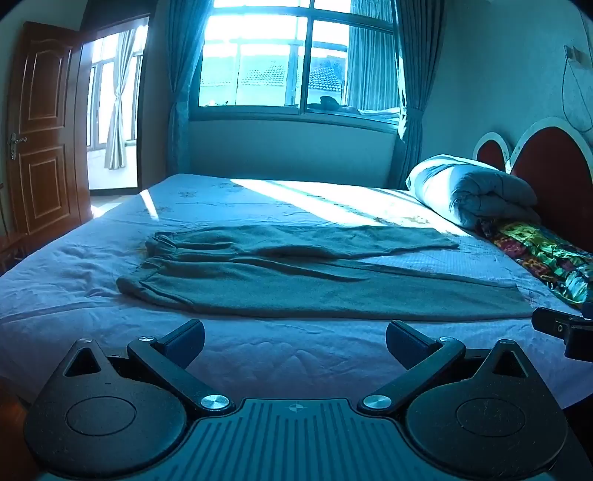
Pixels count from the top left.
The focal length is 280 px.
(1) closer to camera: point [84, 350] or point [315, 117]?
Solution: point [84, 350]
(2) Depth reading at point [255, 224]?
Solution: 75 cm
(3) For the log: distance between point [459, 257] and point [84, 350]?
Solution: 83 cm
